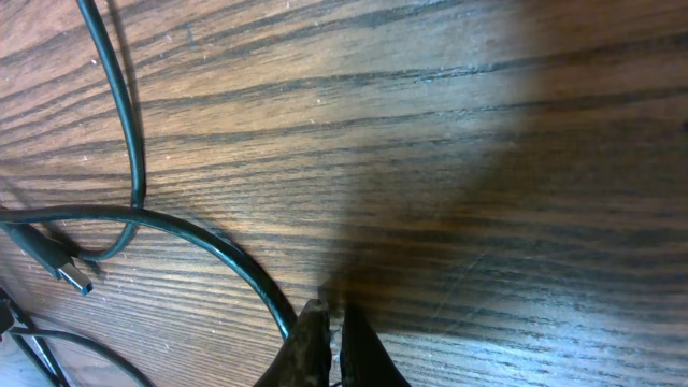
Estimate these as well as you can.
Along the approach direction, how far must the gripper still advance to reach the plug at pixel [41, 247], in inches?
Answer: roughly 1.9 inches
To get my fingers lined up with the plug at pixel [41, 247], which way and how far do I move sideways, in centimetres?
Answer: left by 12.5 centimetres
